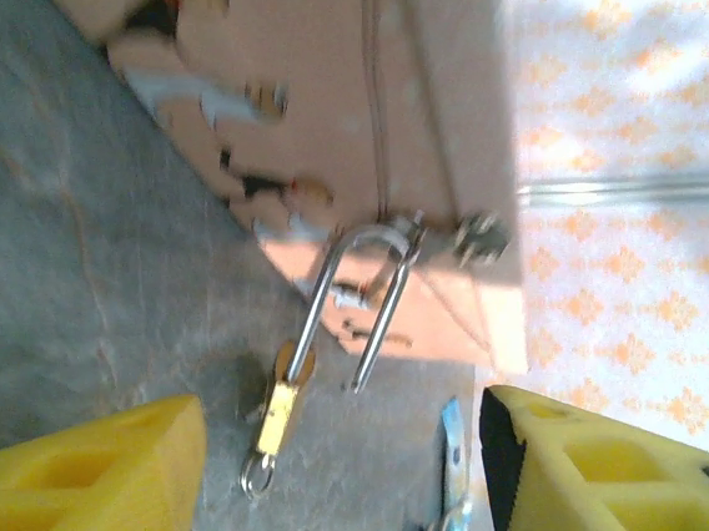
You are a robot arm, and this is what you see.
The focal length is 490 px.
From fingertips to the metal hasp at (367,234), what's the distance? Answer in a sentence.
Distance is 5.3 cm.

